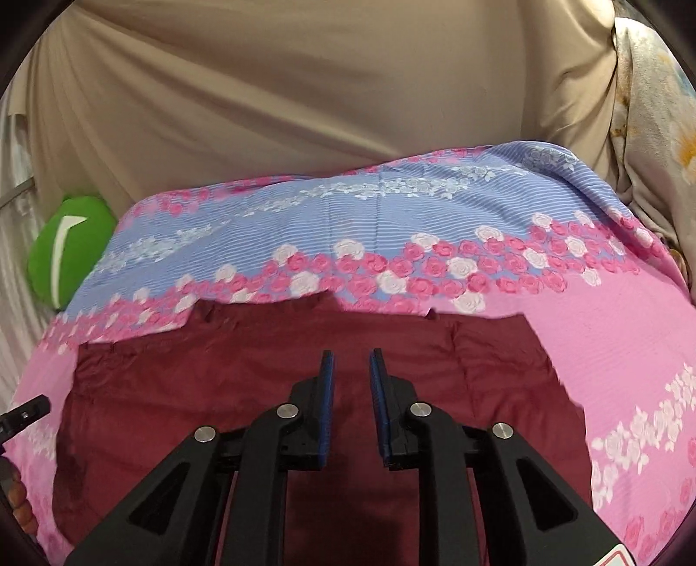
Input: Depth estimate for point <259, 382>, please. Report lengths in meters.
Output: 0.195 m
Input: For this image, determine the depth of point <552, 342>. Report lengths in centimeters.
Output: 19.9 cm
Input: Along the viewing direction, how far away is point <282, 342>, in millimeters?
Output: 222 mm
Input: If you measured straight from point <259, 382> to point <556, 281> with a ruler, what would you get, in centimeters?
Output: 32.8 cm
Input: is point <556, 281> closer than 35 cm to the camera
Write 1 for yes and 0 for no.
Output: 1
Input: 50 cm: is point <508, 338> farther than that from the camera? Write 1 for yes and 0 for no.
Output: 0
